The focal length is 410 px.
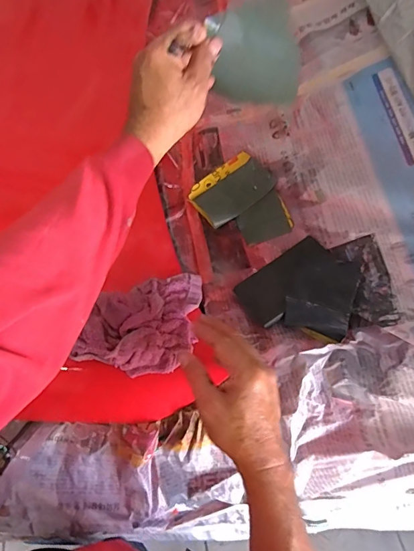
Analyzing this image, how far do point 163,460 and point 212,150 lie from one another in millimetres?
442

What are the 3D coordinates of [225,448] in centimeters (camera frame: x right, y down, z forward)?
(1.7, 15.8, 37.8)

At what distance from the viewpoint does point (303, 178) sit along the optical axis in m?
0.560

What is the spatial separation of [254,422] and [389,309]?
0.704 ft

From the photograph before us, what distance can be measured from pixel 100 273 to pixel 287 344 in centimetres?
24.8

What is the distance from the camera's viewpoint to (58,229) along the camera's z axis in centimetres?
35.0

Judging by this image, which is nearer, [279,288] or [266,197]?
[279,288]

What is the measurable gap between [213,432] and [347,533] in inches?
47.06

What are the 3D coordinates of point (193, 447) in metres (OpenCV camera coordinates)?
(-0.017, 0.216, 0.521)

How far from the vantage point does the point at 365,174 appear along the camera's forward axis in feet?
1.749

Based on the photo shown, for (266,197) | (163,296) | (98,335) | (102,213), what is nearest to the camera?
(102,213)

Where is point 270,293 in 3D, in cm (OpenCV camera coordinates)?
(8.0, 2.2, 51.9)

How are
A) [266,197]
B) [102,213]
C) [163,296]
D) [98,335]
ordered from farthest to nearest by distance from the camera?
1. [266,197]
2. [163,296]
3. [98,335]
4. [102,213]

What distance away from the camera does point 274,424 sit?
389 mm

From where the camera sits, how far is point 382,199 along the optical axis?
510mm

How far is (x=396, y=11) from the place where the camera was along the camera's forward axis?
544 mm

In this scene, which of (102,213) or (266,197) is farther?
(266,197)

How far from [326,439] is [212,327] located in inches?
7.83

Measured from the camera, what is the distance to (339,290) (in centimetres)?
48.1

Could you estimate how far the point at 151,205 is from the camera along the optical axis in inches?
22.95

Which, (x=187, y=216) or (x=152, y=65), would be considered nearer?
(x=152, y=65)

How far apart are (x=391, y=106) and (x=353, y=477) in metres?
0.465

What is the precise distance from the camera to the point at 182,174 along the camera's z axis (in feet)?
2.071
